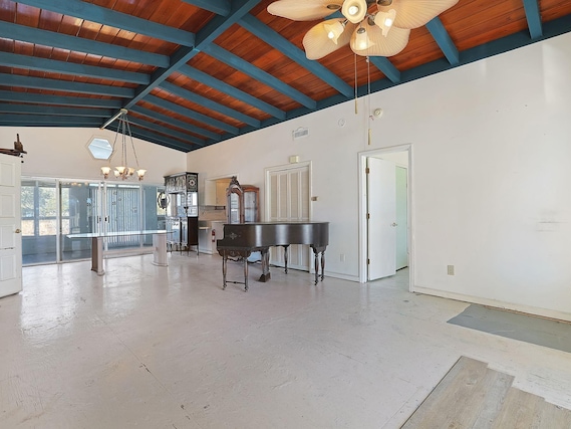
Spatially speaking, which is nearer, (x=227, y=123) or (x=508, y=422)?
(x=508, y=422)

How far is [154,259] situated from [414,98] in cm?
606

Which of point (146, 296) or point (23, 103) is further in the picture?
point (23, 103)

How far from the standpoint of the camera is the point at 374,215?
4719 millimetres

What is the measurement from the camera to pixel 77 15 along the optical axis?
292 centimetres

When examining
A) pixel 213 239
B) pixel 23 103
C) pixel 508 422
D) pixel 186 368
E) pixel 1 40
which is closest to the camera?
pixel 508 422

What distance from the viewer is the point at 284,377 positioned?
6.70 feet

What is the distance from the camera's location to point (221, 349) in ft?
8.05

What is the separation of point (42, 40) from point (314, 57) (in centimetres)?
324

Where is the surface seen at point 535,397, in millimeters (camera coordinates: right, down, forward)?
(1565, 1144, 1805)

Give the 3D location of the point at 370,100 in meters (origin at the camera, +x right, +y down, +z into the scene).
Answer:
(1.30, -1.73, 4.40)

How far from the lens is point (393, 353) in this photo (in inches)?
93.2

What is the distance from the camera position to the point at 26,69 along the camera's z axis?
14.3 feet

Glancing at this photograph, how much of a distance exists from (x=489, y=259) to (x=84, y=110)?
7788 mm

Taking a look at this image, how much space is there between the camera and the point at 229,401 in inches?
70.6

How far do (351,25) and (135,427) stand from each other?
2.90m

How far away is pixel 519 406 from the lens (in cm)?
172

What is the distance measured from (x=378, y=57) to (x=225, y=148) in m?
4.60

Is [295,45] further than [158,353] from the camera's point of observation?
Yes

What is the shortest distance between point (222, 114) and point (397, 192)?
3.89 meters

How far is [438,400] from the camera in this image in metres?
1.78

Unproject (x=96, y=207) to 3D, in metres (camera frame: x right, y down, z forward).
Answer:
(-4.85, -0.18, 7.46)

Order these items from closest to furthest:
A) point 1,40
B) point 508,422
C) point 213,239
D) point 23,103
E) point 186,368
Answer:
point 508,422 < point 186,368 < point 1,40 < point 23,103 < point 213,239
